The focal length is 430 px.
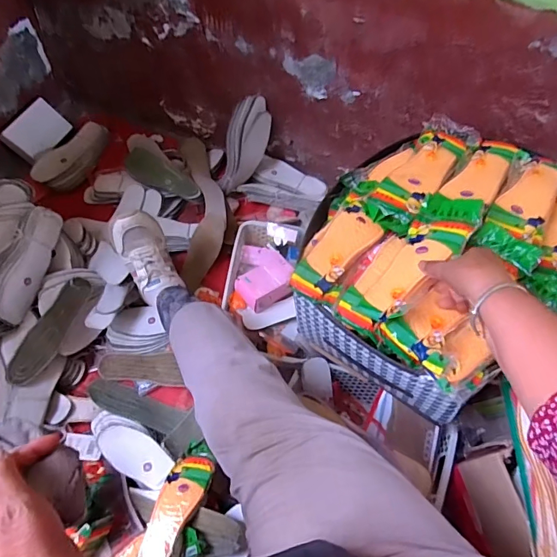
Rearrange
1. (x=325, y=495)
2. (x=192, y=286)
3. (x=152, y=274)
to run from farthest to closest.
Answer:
(x=192, y=286) → (x=152, y=274) → (x=325, y=495)

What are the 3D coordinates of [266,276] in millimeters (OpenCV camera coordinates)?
(-23, -4, 825)

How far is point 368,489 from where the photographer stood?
443mm

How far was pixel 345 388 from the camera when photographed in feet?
2.75

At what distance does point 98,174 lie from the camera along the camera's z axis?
1133 mm

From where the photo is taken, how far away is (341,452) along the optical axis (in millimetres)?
473

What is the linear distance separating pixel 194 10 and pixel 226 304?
0.61m

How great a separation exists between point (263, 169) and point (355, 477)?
32.88 inches

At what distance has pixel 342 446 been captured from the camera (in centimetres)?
48.1

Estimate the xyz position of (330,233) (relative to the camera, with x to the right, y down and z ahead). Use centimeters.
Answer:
(7.8, -6.8, 64.9)

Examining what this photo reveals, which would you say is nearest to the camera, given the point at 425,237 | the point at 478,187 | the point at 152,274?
the point at 425,237

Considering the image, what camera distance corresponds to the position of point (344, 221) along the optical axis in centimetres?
66.0

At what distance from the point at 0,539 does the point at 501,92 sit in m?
0.96

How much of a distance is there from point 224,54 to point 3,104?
574 mm

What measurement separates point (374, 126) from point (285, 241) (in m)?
0.33

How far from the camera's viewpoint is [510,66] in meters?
0.77

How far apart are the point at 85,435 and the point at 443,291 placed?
66.6 cm

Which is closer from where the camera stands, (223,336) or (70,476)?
(70,476)

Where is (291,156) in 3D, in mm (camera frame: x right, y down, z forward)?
(35, -318, 1118)

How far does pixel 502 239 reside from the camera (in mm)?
576

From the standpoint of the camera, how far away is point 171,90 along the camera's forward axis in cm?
108.8

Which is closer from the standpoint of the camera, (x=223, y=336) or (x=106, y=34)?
(x=223, y=336)
